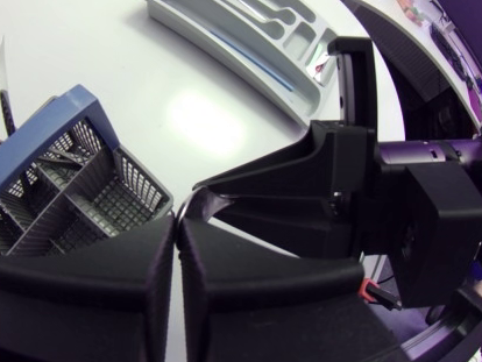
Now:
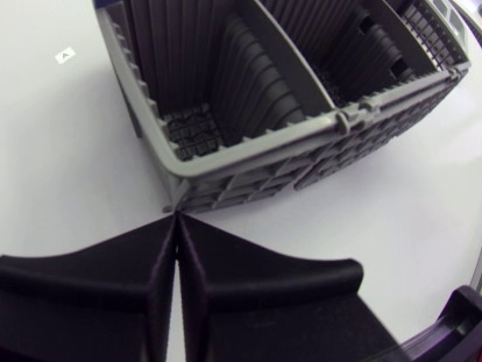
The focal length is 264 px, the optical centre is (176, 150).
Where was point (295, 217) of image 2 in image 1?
hidden
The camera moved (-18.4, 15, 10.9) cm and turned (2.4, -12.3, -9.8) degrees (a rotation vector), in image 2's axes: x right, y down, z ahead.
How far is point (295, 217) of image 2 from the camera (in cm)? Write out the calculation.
Same point in image 1: hidden, so can't triangulate
Depth: about 16.9 cm
